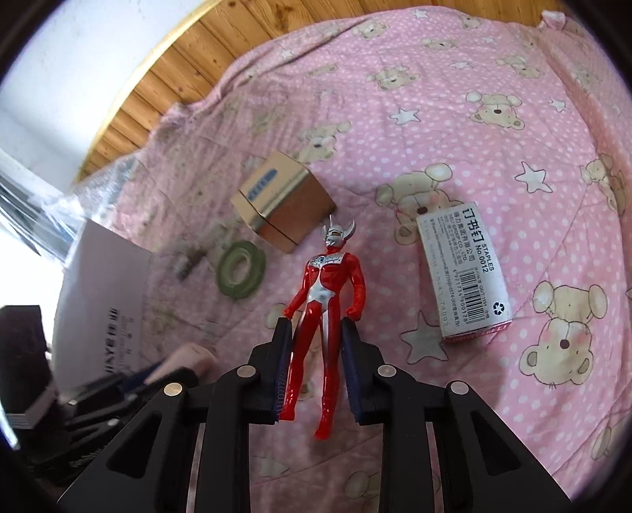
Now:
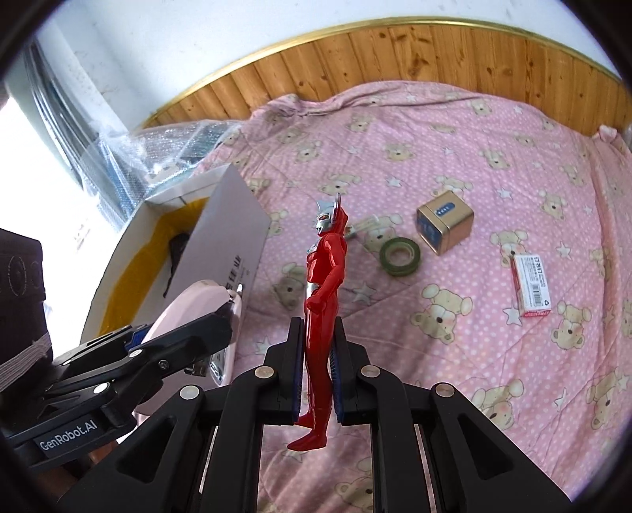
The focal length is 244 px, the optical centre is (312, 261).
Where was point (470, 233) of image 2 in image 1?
[335, 202]
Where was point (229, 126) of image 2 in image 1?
[134, 158]
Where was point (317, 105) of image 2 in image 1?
[202, 103]
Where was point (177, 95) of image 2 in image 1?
[91, 144]
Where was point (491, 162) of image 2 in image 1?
[386, 83]
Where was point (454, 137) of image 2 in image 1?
[334, 74]
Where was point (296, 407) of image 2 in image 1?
on the gripper
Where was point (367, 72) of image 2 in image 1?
[234, 48]
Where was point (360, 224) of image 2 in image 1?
[209, 235]
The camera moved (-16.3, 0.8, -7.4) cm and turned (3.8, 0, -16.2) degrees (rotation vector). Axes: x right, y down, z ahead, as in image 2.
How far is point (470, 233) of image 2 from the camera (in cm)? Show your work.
In image 1: (335, 202)
Lens distortion: too large to triangulate
Depth by eye ≈ 25.2 cm
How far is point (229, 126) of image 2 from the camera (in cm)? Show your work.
In image 1: (134, 158)
Lens distortion: too large to triangulate
Depth by eye ≈ 62.7 cm
